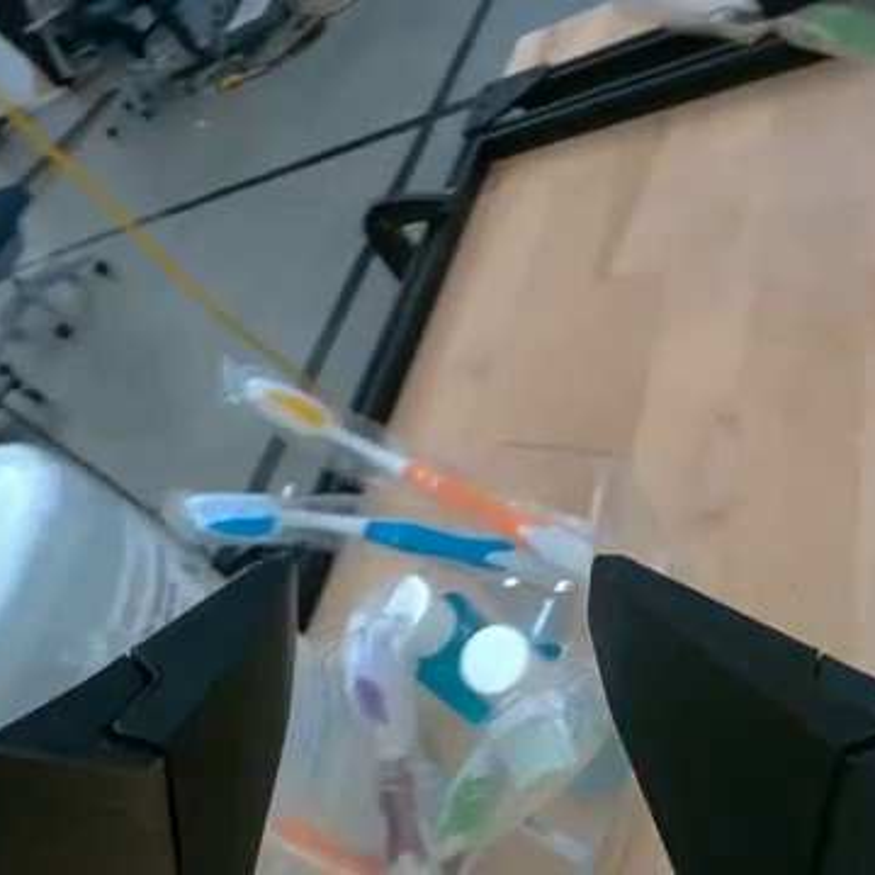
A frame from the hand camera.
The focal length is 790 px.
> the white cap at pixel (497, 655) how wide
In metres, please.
Side to side, the width of the white cap at pixel (497, 655) is about 0.022 m.
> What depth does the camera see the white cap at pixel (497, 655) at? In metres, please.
From the viewpoint of this photo, the white cap at pixel (497, 655) is 0.241 m away.
